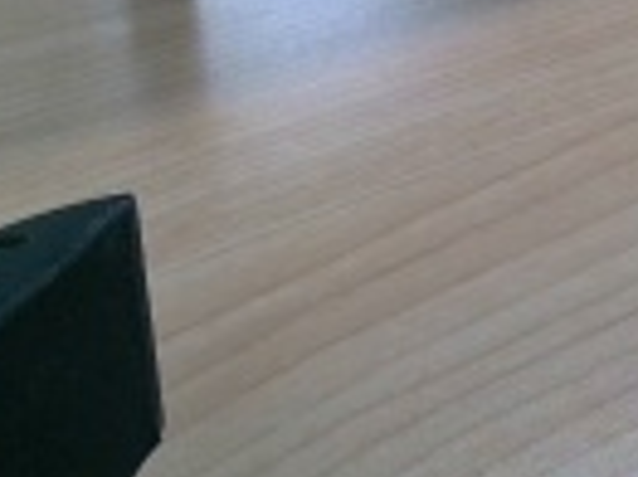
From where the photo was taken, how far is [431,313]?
0.691ft

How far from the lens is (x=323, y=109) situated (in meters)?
0.257

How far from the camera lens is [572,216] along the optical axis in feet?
0.730

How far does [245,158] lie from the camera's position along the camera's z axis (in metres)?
0.249

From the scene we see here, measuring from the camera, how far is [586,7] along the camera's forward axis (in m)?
0.273

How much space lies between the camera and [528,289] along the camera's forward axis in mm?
211

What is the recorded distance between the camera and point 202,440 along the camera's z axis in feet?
0.653

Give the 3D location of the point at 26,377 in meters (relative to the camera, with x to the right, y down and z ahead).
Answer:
(-0.019, 0.009, 0.079)

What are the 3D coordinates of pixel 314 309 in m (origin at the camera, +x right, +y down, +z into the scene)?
(0.000, 0.014, 0.216)

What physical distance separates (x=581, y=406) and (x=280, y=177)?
8.9 cm

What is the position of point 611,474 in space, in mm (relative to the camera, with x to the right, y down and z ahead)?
(51, 41, 181)

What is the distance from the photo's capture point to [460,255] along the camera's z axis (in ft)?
0.722

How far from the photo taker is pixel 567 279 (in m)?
0.211
